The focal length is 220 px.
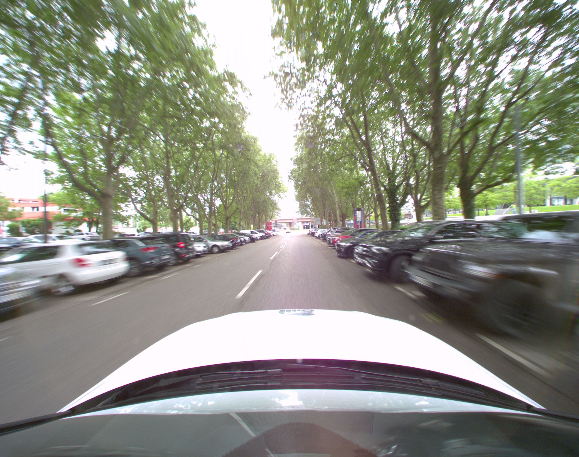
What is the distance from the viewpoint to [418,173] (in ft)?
84.8

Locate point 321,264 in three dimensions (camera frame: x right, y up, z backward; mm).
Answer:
(1161, -1545, -8971)

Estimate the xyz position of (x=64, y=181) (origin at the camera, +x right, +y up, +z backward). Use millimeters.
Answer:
(-23443, 4581, -22176)

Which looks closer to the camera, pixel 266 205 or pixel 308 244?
pixel 308 244

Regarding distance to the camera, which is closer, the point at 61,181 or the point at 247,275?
the point at 247,275

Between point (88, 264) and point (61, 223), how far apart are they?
5201cm

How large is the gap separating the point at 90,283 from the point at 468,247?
9144mm

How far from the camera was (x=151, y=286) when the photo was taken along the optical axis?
21.4 ft

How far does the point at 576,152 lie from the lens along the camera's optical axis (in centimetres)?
1480

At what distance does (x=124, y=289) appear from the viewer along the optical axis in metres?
6.34

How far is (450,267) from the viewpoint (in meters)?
3.57

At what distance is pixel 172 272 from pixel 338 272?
22.0 ft

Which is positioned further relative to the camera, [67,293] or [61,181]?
[61,181]

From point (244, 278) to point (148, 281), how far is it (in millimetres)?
3399

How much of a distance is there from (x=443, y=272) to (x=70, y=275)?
9006 mm

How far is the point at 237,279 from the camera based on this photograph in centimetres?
668

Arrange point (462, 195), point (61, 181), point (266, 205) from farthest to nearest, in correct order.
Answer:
1. point (266, 205)
2. point (61, 181)
3. point (462, 195)

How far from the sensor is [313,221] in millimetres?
57351

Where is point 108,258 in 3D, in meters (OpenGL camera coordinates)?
(-5.71, -0.97, -6.67)

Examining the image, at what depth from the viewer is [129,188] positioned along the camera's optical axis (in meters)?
26.5

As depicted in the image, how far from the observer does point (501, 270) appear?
293cm

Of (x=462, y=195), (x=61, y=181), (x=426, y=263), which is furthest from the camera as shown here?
(x=61, y=181)

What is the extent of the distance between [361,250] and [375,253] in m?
0.61
